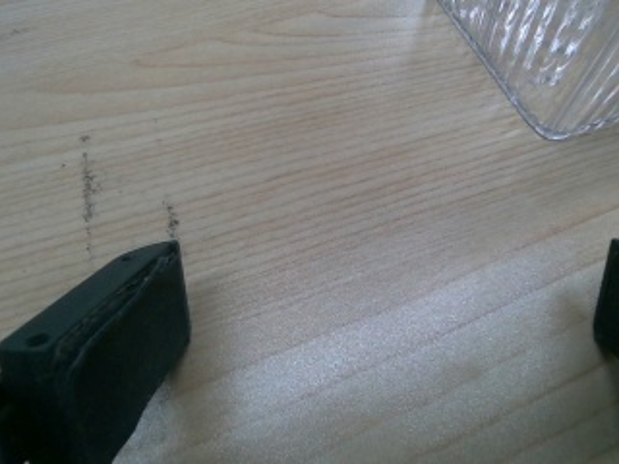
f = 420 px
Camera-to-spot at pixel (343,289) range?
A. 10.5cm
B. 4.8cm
A

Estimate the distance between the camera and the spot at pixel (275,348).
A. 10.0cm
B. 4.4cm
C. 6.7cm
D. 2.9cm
A

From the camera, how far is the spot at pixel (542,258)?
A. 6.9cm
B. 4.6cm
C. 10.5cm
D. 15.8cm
C

